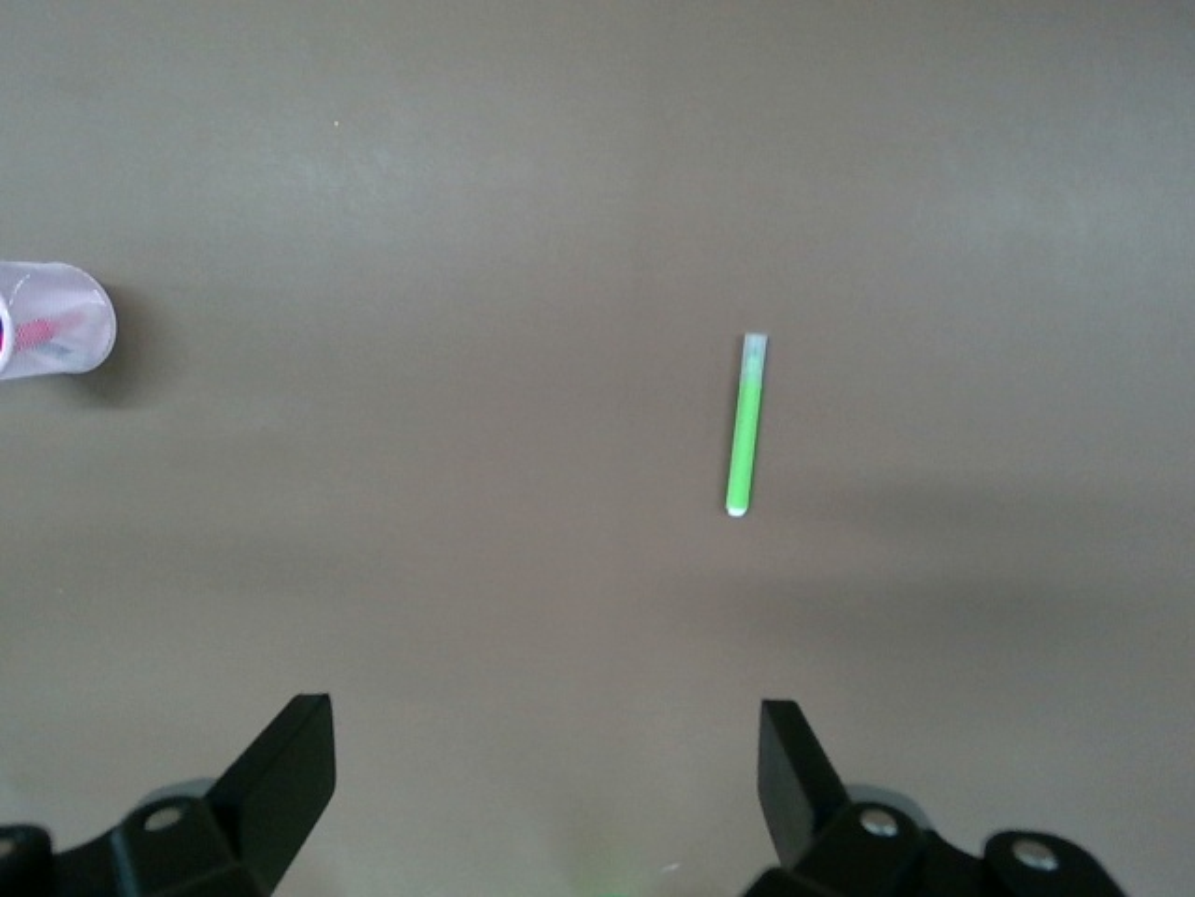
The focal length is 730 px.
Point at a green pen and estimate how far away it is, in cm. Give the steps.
Position in the image: (745, 428)
Endpoints: (736, 517), (756, 333)
Span in the image = sqrt((756 - 736)^2 + (517 - 333)^2) = 185 px
Real span: about 13.6 cm
Depth = focal length * real span / span in the image = 730 * 13.6 / 185 = 53.7 cm
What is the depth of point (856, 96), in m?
0.48
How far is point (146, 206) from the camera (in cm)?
52.6
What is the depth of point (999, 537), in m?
0.54
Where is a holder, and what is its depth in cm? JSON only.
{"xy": [51, 322], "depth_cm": 48.9}
